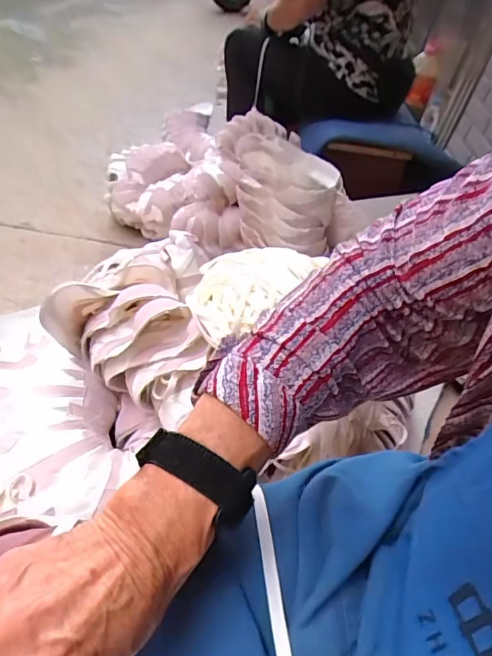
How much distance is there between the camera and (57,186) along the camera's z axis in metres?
1.546

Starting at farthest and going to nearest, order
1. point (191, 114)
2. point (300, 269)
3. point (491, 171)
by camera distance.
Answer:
point (191, 114), point (300, 269), point (491, 171)

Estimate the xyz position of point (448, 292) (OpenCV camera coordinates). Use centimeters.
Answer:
(11.1, -2.0, 26.1)

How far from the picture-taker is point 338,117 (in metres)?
1.460

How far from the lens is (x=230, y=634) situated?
28.0 centimetres

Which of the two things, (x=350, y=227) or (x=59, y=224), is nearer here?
(x=350, y=227)

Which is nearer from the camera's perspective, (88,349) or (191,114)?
(88,349)

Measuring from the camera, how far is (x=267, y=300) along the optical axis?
1.893 ft

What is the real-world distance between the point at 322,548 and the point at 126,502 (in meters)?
0.139

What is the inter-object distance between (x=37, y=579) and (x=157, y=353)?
0.425m

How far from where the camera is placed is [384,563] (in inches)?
11.77

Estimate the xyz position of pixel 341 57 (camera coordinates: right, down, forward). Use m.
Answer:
(0.264, -0.750, 1.321)

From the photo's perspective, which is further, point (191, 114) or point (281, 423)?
point (191, 114)

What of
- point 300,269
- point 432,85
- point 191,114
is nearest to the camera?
point 300,269

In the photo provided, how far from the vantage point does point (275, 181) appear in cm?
101.8

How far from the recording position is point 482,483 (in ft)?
0.724

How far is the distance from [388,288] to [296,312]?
56 millimetres

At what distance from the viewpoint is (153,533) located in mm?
234

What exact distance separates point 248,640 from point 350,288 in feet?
0.712

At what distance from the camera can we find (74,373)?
2.356 ft

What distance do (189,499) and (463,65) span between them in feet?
9.322

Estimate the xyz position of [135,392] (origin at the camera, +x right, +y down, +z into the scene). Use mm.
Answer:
(-147, 85, 635)

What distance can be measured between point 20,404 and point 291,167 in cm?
70.7
